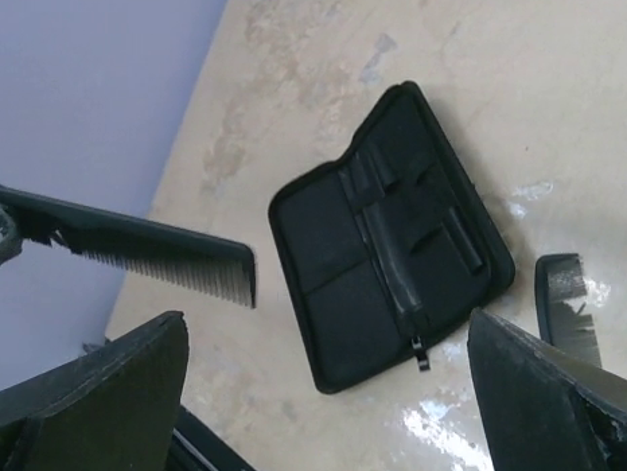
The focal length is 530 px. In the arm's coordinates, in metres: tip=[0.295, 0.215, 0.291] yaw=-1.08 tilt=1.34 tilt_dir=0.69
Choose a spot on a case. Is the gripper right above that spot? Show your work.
Case: at (390, 245)
Going straight down, the gripper lands at: (603, 406)
Error right in the picture ≈ -0.148 m
Error up in the picture ≈ 0.149 m
Picture right, in the arm's axes = (cos(yaw), sin(yaw)) = (cos(-1.08), sin(-1.08)) = (0.471, -0.882)
Picture up, in the arm's axes = (-sin(yaw), cos(yaw)) = (0.882, 0.471)
Move = error right × picture right + error up × picture up = -0.148 × (0.471, -0.882) + 0.149 × (0.882, 0.471) = (0.062, 0.201) m
Goal = tip + move = (0.295, 0.215) + (0.062, 0.201) = (0.357, 0.416) m
Distance to move = √(0.062² + 0.201²) = 0.210 m
Lined up (within 0.02 m)? 0.210 ≥ 0.02, so no
